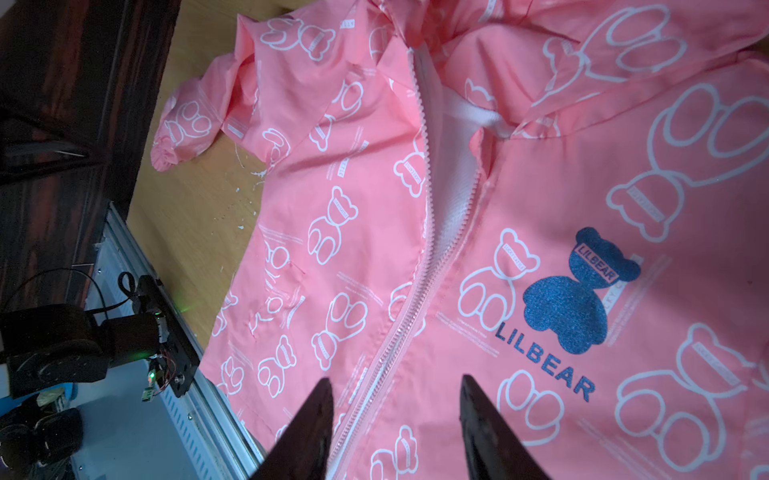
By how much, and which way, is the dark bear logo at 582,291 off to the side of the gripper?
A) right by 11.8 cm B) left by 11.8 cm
A)
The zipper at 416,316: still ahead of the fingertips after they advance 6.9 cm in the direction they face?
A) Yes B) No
A)
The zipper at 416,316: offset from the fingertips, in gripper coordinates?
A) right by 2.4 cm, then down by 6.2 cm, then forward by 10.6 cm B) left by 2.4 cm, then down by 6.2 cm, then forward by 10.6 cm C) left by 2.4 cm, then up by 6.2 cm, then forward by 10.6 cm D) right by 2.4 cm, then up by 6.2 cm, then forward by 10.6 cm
A)
